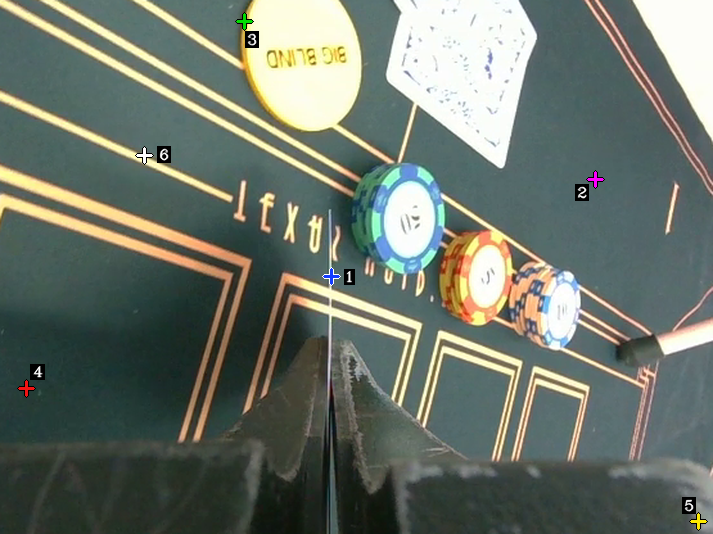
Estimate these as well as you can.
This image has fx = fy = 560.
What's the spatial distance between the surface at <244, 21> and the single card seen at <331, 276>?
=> Just about 8.9 centimeters.
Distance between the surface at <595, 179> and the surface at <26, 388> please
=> About 32.3 centimeters apart.
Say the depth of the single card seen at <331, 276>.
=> The single card seen at <331, 276> sits about 20.3 centimeters away.
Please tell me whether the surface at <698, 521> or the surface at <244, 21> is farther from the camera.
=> the surface at <244, 21>
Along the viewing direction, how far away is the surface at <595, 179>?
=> Somewhere near 34.8 centimeters.
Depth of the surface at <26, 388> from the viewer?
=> It's roughly 13.4 centimeters from the lens.
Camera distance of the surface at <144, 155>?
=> Estimated at 15.2 centimeters.
